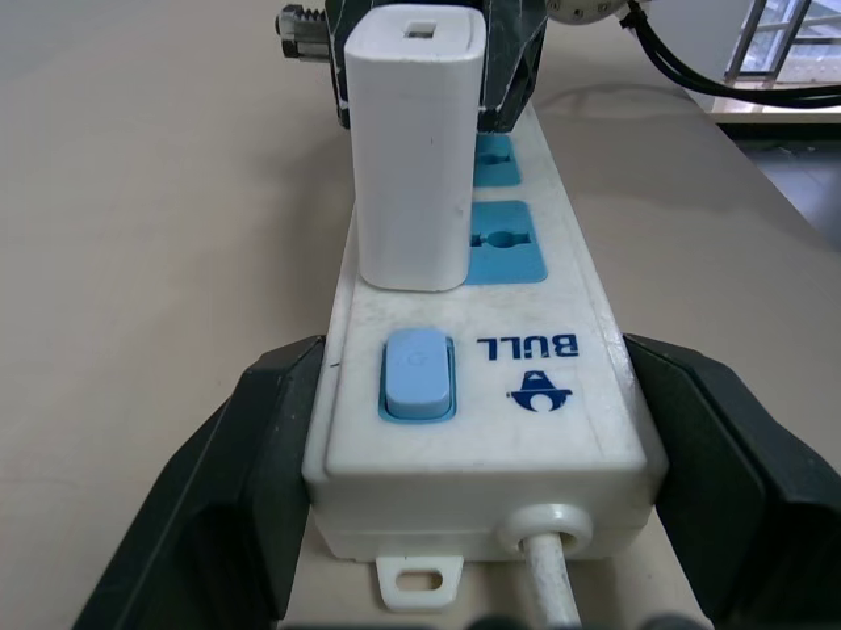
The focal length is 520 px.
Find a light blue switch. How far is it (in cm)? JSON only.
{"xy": [418, 393], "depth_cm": 8.5}
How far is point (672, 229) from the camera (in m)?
0.186
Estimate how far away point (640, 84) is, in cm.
28.4
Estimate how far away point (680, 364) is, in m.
0.080
